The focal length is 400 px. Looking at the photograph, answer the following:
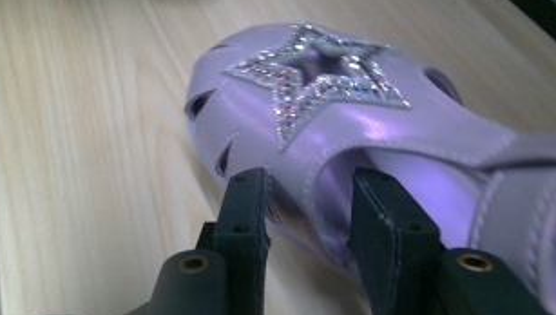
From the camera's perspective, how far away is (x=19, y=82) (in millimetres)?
179

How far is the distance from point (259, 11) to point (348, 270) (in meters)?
0.13

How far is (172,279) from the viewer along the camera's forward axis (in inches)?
2.53

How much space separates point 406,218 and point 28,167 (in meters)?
0.15

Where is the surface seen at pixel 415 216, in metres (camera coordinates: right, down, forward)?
(0.027, 0.012, 0.078)

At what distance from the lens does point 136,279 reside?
0.427 feet

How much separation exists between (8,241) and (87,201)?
3.1cm

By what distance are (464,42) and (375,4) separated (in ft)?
0.14

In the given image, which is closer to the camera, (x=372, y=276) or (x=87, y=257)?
(x=372, y=276)

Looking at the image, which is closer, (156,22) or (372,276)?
(372,276)

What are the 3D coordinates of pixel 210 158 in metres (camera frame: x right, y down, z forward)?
(-0.021, 0.000, 0.124)

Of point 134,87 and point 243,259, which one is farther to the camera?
point 134,87

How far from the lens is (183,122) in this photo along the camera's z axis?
161 millimetres

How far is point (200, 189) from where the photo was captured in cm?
14.6

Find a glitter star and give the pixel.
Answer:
(317, 78)

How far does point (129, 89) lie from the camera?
0.17 m

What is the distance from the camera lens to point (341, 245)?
0.337 feet

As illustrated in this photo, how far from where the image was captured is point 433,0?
0.611ft
